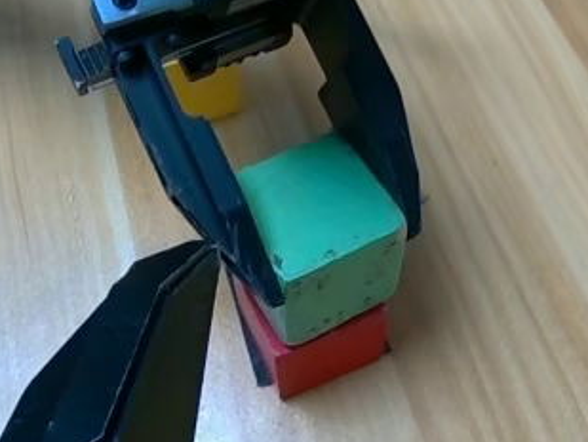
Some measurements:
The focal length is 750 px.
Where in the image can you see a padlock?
No padlock in view.
distance camera the surface at (257, 98)
(Unit: inches) Roughly is fine.
Approx. 14 inches.
How far off is the green block from whoever took this picture, in inches? Roughly is fine.
Approx. 8 inches.
